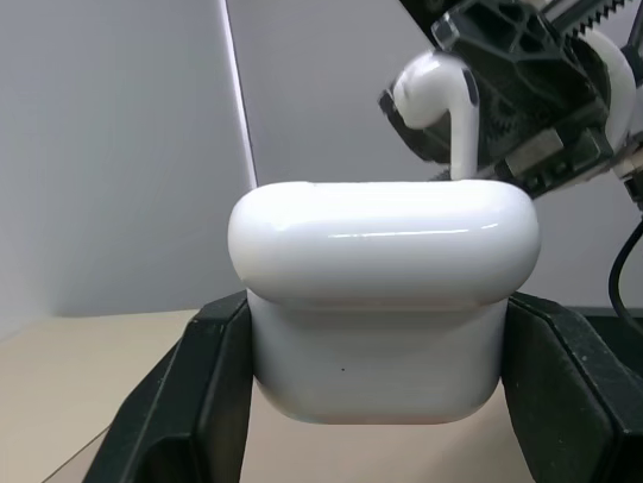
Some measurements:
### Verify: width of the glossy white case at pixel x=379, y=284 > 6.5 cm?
no

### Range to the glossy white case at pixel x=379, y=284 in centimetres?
7 cm

